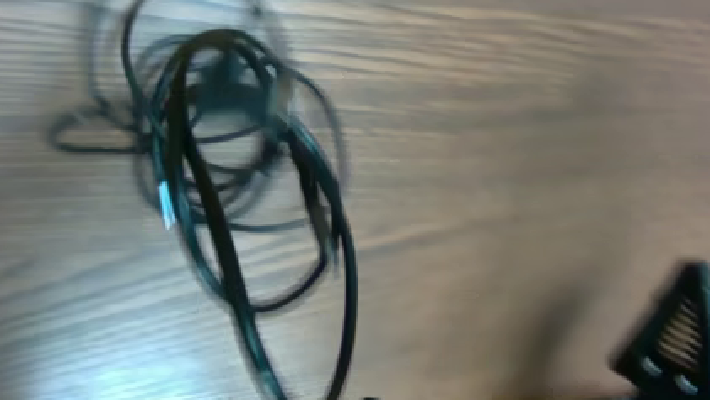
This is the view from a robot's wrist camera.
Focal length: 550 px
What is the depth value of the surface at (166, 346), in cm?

roughly 38.6cm

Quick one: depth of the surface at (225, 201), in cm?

roughly 38.2cm

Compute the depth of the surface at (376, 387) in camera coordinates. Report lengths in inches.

roughly 18.3in

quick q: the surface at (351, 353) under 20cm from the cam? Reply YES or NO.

NO

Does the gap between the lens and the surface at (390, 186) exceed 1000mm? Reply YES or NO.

NO

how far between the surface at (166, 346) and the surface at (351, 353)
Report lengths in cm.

roughly 15.1cm

